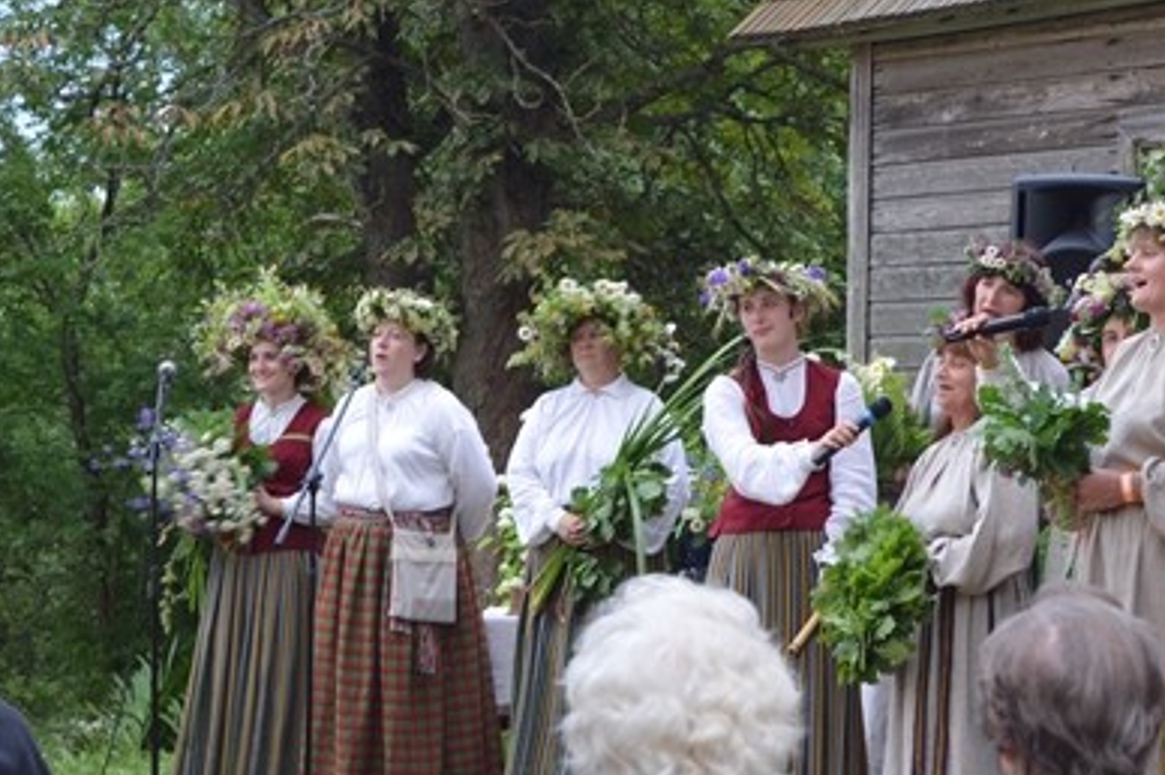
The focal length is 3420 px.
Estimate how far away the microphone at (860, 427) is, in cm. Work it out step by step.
Edges: (814, 463), (891, 400)
True span across the view: about 33.8 cm
Span in the image = sqrt((891 - 814)^2 + (463 - 400)^2) = 99 px
Depth = focal length * true span / span in the image = 3420 * 33.8 / 99 = 1167.6 cm
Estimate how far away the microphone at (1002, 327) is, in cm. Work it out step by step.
Edges: (940, 333), (1066, 314)
True span across the view: about 38.7 cm
Span in the image = sqrt((1066 - 940)^2 + (333 - 314)^2) = 127 px
Depth = focal length * true span / span in the image = 3420 * 38.7 / 127 = 1042.2 cm
